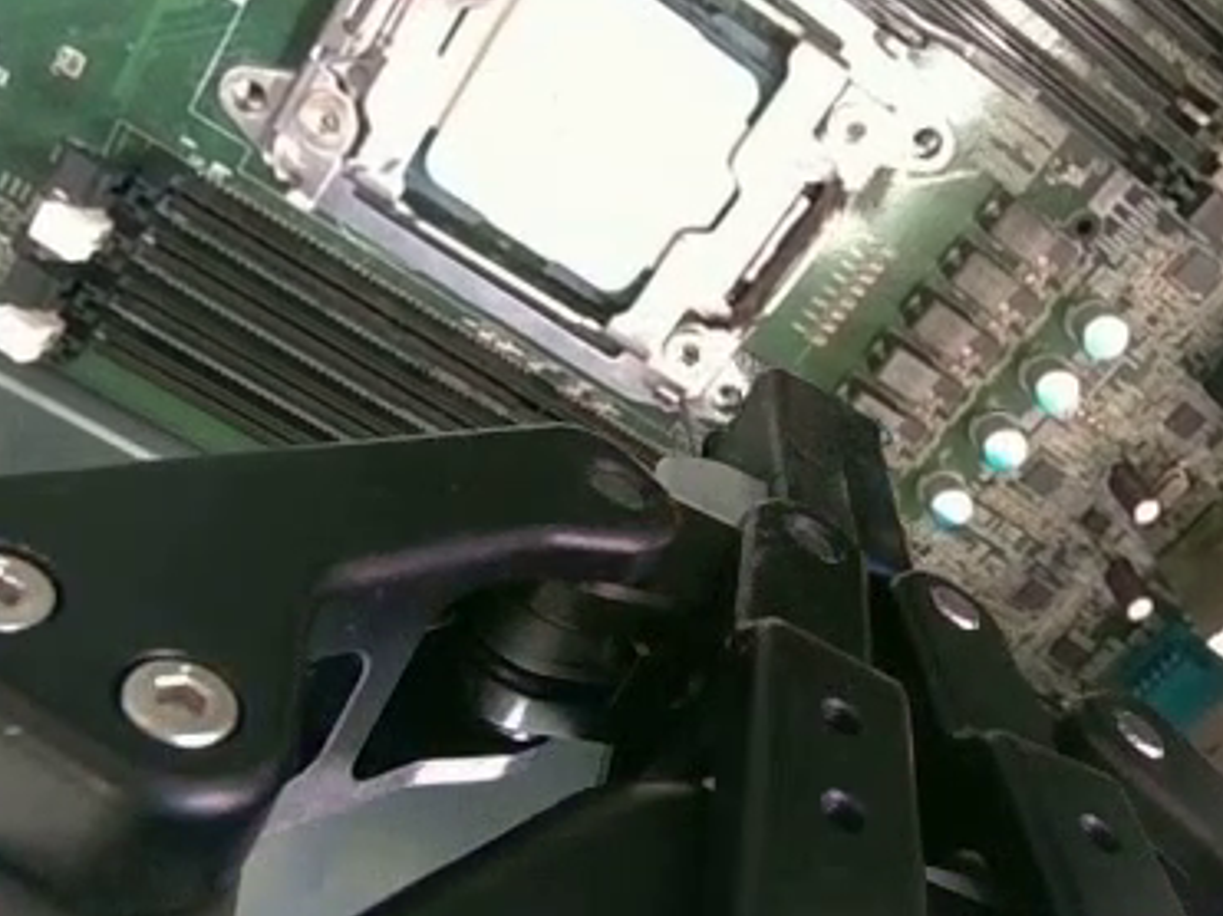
[request] Could you tell me whether the pale silvery cpu would fit into a gap 3.4 cm wide?
[reply] no
[request] So how far away from us is the pale silvery cpu in this picture? Tell me briefly.
[reply] That's 21 cm.
